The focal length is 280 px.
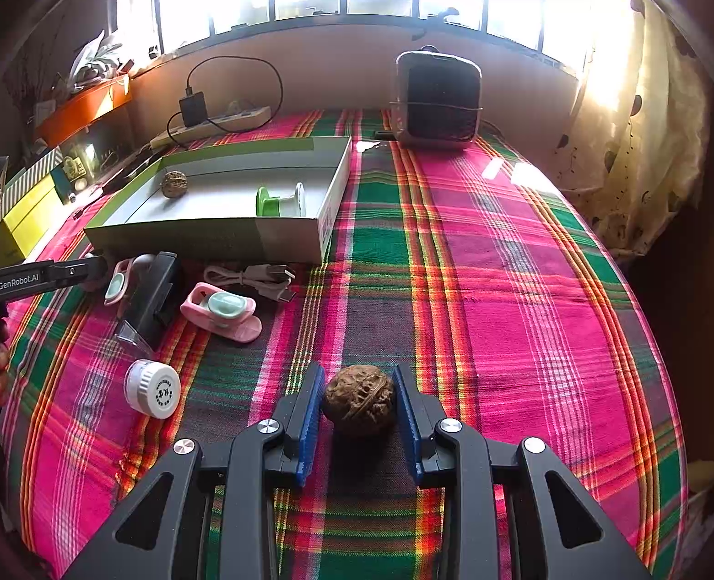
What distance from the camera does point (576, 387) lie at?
11.6 cm

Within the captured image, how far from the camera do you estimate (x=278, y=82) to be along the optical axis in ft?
1.463

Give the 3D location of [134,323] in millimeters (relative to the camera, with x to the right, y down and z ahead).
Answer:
(-119, 16, 115)

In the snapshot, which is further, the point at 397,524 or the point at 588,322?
the point at 588,322

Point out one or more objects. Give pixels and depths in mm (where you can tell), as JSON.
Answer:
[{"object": "grey cable", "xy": [262, 279]}, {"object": "small heater", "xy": [435, 103], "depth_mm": 274}, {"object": "white round jar", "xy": [156, 389], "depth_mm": 98}, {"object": "box", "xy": [211, 238], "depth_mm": 165}]

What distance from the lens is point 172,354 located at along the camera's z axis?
0.132 metres

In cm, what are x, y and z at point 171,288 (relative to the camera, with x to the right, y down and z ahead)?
(-11.0, -0.2, 14.1)

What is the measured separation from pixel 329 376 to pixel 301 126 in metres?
0.421

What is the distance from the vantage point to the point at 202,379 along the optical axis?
123 millimetres

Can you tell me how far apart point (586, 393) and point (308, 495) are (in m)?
0.155

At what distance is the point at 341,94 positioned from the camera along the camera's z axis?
47.4 cm

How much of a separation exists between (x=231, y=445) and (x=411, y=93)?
1.165 ft

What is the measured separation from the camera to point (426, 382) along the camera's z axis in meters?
0.125

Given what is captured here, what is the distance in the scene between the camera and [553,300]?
0.160 m

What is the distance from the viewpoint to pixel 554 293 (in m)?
0.163

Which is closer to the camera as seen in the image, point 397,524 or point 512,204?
point 397,524

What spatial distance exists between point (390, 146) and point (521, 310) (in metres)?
0.270

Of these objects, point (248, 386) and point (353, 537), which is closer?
point (353, 537)
